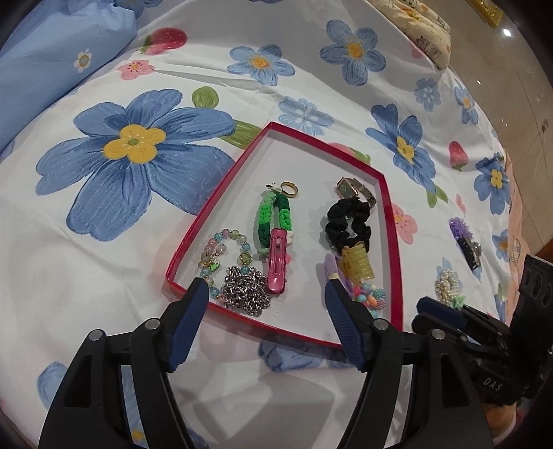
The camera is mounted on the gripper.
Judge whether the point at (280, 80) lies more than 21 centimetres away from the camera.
Yes
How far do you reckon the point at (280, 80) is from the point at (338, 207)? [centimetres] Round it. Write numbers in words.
Thirty-two centimetres
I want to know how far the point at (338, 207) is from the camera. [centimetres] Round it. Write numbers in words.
Twenty-four centimetres
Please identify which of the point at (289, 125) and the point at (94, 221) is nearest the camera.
The point at (94, 221)
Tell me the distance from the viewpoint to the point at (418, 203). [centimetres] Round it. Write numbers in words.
Thirty-five centimetres
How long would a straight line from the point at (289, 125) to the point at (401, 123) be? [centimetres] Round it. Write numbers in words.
Thirty-six centimetres
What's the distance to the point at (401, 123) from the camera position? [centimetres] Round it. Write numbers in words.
Forty-six centimetres
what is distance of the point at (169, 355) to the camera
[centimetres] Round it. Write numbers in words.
Six centimetres
